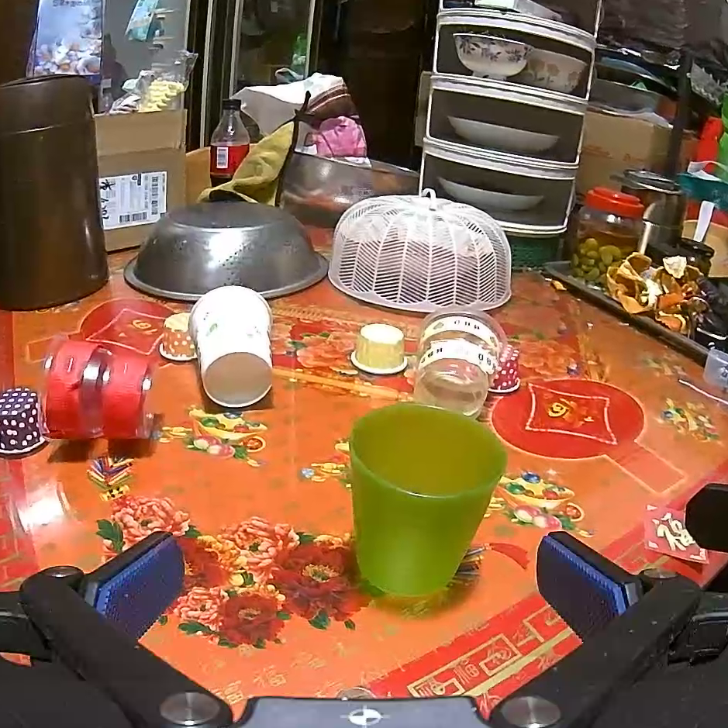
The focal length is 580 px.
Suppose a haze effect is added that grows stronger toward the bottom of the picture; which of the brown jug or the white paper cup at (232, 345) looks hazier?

the white paper cup

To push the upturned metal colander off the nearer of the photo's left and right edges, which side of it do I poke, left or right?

right

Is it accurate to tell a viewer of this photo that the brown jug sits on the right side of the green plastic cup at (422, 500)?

no

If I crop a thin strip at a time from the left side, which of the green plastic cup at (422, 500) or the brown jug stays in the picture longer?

the green plastic cup

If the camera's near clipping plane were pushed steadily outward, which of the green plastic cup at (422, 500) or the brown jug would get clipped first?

the green plastic cup

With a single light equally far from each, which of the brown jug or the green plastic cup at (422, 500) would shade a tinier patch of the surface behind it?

the green plastic cup

